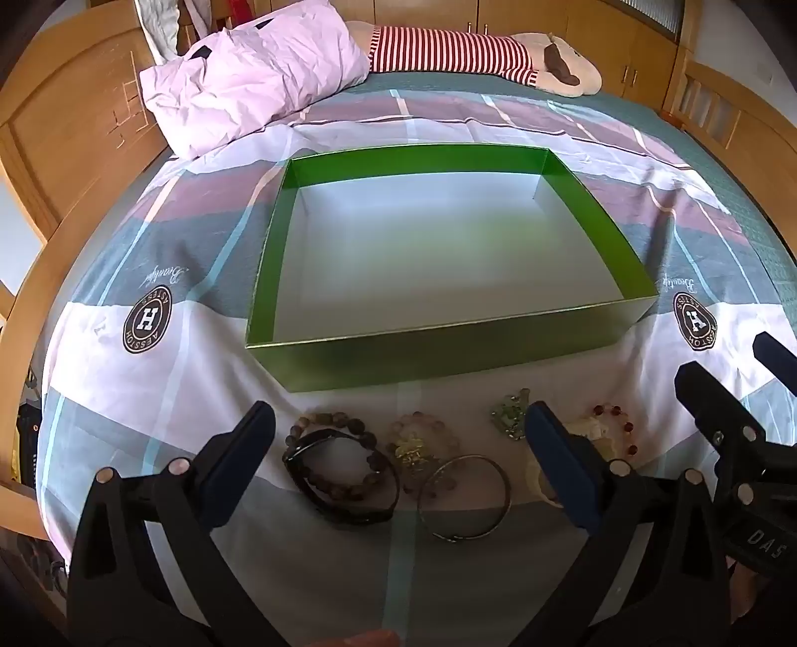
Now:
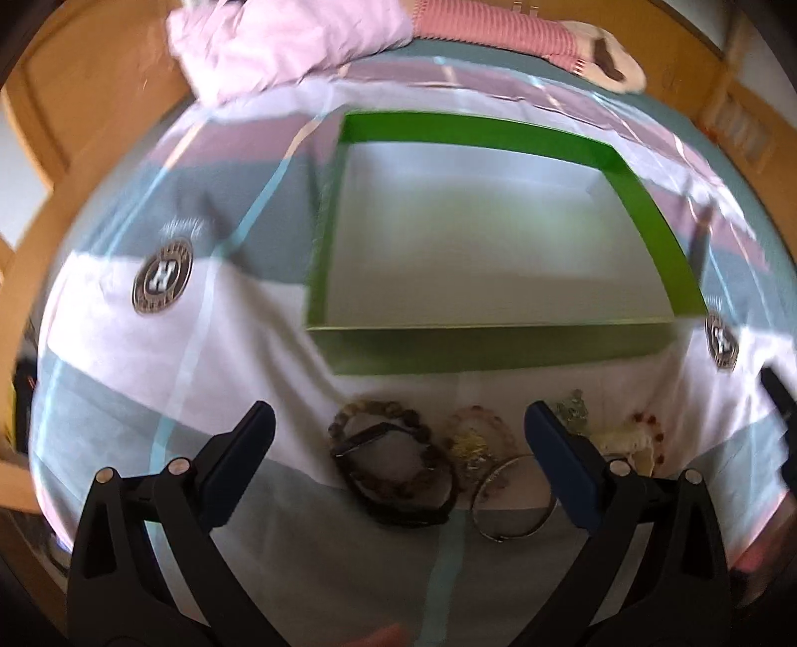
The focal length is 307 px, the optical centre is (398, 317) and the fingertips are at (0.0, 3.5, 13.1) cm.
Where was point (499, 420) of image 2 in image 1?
[441, 424]
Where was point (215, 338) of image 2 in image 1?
[192, 369]
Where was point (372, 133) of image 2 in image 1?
[318, 175]
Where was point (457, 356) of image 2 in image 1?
[399, 365]
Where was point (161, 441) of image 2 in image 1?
[149, 460]
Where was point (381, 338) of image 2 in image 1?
[323, 353]
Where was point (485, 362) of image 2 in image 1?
[428, 369]
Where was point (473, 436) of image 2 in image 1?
[413, 439]
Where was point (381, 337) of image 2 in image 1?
[323, 351]
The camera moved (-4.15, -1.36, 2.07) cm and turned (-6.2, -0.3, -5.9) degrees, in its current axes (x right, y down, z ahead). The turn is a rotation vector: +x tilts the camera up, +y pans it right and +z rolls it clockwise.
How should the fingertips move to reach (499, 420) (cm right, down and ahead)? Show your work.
In image 1: (441, 424)
Lens distortion: too large to triangulate
Estimated depth ≈ 18.4 cm
Right of the camera ≈ 6.6 cm
Down from the camera ≈ 6.7 cm
From the fingertips = (right, down, depth) - fingertips = (6.6, 6.7, 18.4) - (0.0, 3.5, 13.1) = (6.6, 3.2, 5.3) cm
Between the fingers? no
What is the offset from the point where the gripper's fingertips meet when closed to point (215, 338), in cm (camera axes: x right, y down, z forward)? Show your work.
In image 1: (192, 369)
Lens distortion: too large to triangulate
Estimated depth ≈ 20.3 cm
Right of the camera ≈ -13.8 cm
Down from the camera ≈ 1.6 cm
From the fingertips = (right, down, depth) - fingertips = (-13.8, 1.6, 20.3) - (0.0, 3.5, 13.1) = (-13.8, -1.9, 7.2) cm
Between the fingers? no
